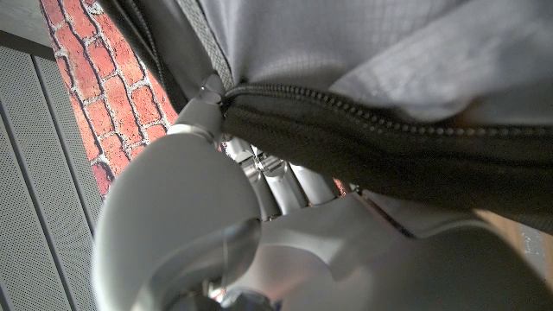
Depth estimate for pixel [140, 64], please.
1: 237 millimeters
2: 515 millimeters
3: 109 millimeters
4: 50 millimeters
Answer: 2
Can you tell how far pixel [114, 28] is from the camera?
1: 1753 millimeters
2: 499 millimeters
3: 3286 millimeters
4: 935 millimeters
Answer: 2
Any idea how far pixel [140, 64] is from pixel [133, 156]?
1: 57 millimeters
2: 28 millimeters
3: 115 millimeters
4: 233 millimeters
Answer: 4
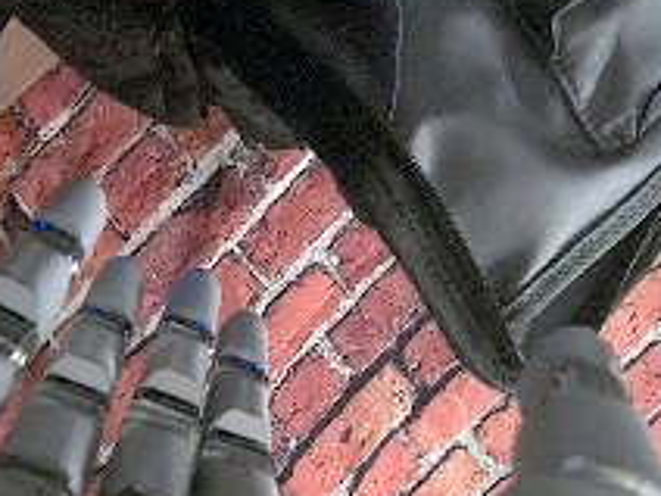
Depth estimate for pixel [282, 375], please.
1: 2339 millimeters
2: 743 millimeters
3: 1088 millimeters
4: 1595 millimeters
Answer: 2
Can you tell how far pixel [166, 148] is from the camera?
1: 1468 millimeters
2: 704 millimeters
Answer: 2
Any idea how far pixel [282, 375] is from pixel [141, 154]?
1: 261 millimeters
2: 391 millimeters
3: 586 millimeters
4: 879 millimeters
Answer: 1
